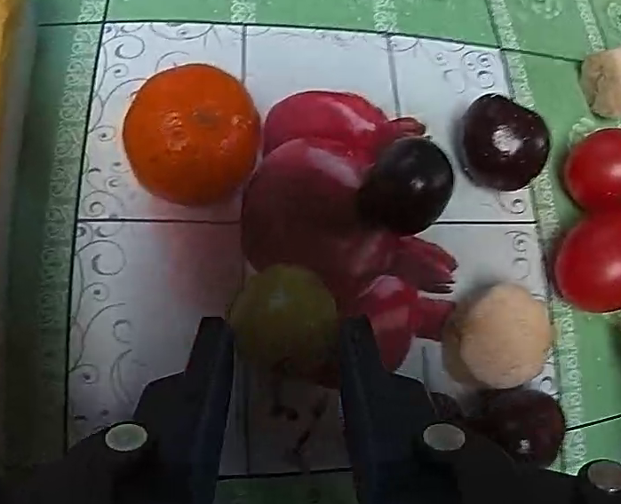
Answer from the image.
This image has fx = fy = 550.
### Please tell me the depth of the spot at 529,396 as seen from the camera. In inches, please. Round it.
5 in.

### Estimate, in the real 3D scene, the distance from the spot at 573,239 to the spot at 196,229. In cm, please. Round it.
Roughly 11 cm in a straight line.

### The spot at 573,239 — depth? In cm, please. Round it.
It's 15 cm away.

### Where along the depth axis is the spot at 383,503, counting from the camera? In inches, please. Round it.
The depth is 3 in.

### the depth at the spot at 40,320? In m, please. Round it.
Close to 0.13 m.

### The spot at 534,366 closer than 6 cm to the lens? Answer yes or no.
no

